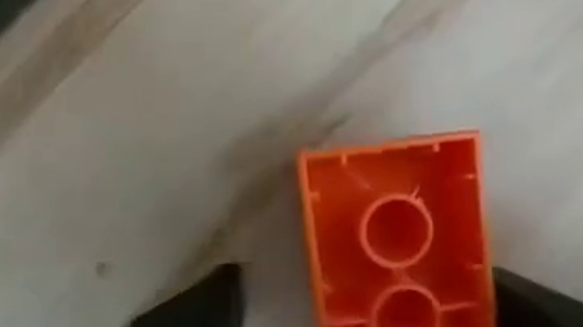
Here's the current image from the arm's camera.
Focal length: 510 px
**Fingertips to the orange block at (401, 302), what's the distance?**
Approx. 3.0 cm.

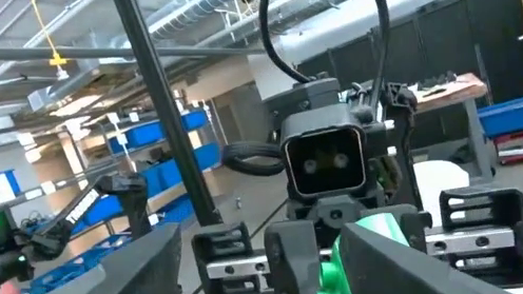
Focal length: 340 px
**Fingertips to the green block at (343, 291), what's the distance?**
Approx. 3.0 cm.

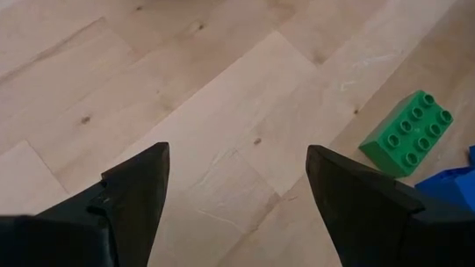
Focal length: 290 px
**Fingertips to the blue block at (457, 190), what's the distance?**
Approx. 17.1 cm.

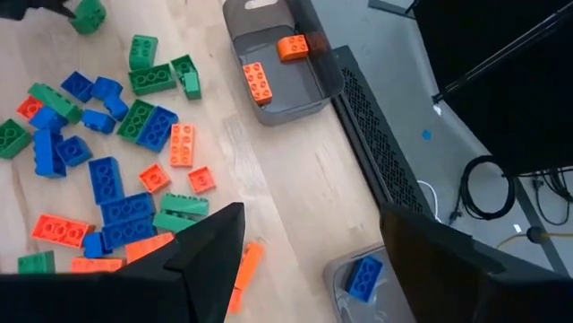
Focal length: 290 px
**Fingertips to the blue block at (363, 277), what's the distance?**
Approx. 35.5 cm.

